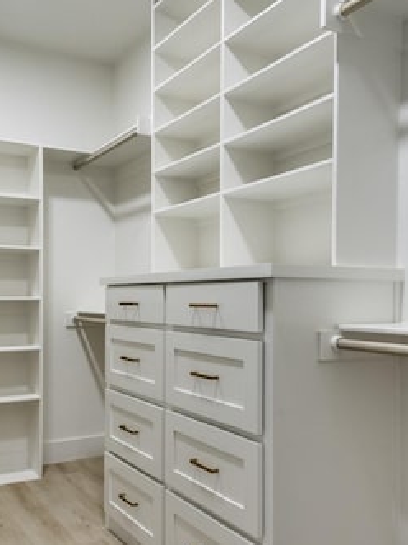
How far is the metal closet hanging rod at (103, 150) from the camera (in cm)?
296.2
